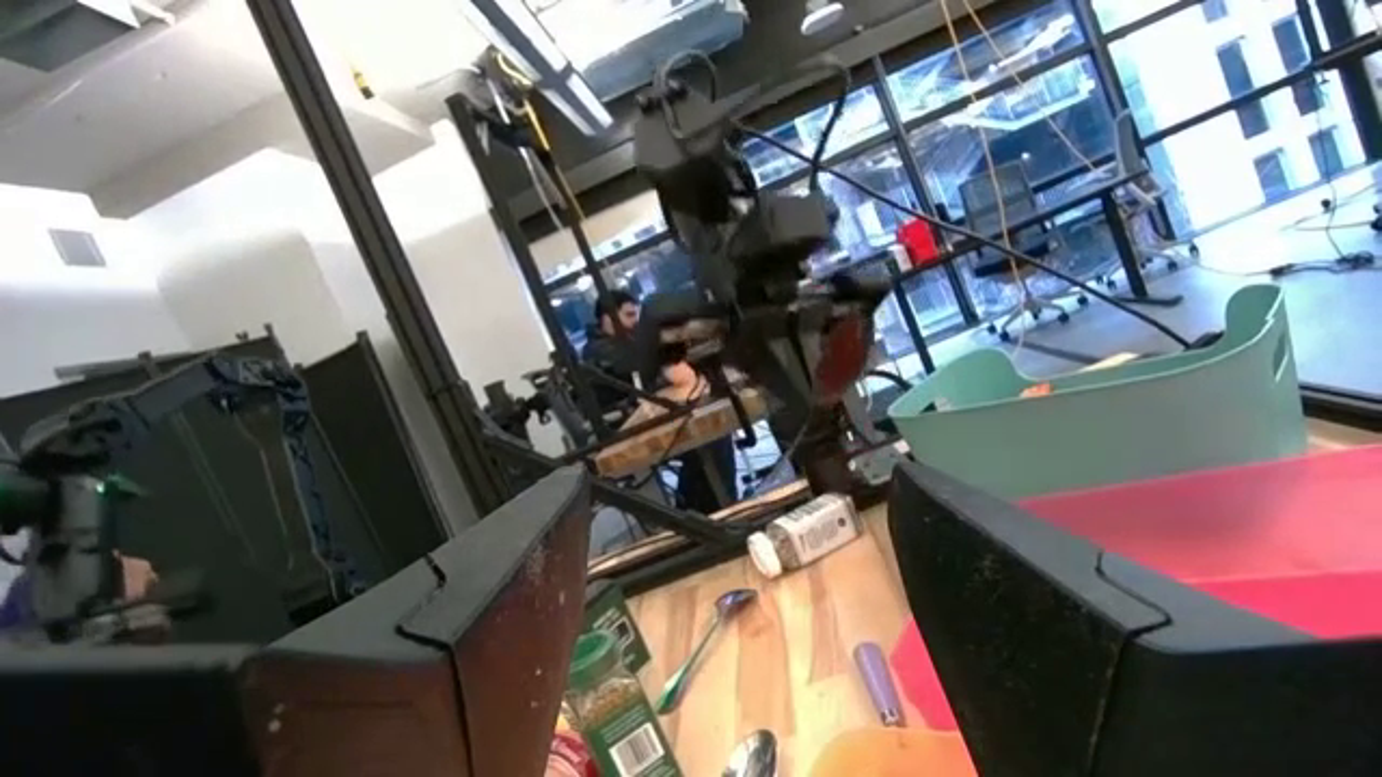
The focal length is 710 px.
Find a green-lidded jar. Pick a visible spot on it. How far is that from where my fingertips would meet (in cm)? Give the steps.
Where the fingertips would meet: at (757, 504), depth: about 10.9 cm
Green-lidded jar: at (612, 715), depth: about 41.6 cm
Ahead = object depth - fingertip depth = 41.6 - 10.9 = 30.7 cm
Right of the fingertips: about -5.6 cm
Down from the fingertips: about 17.8 cm
Straight-line distance = sqrt(ahead^2 + right^2 + down^2) = sqrt(30.7^2 + (-5.6)^2 + 17.8^2) = 35.9 cm
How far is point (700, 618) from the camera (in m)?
0.667
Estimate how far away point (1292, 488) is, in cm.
40.1
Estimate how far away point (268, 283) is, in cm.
357.7
